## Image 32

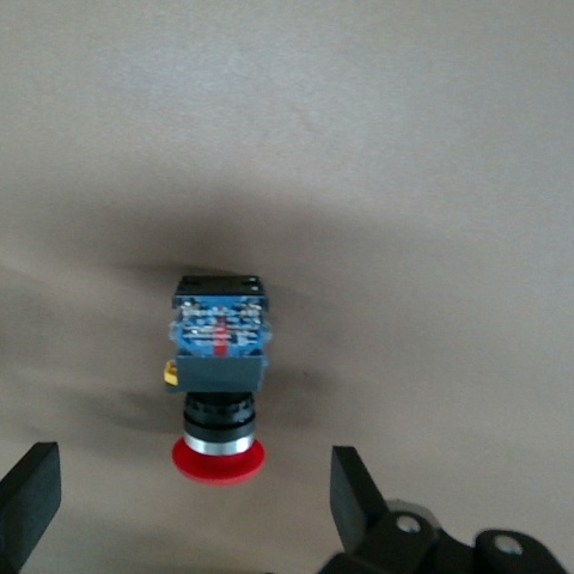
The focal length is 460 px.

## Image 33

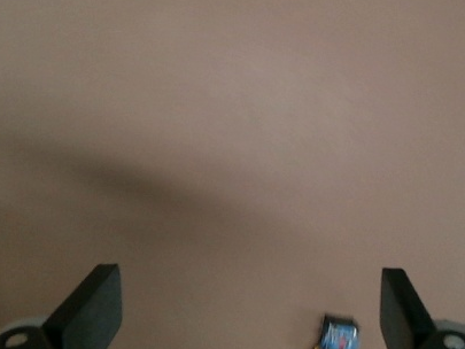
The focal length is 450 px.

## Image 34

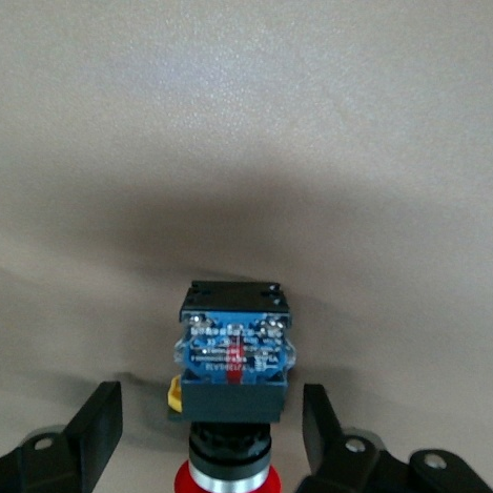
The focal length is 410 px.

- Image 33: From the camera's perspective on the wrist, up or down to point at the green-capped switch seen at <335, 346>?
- Down.
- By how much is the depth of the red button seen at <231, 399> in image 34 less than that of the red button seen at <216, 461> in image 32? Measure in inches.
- 2.2 inches.
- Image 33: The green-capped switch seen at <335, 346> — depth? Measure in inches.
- About 17.5 inches.
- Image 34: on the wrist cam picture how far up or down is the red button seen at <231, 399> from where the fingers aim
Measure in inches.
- Up 0.7 inches.
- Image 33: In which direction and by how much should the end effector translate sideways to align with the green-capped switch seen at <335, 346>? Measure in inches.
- Right 2.6 inches.
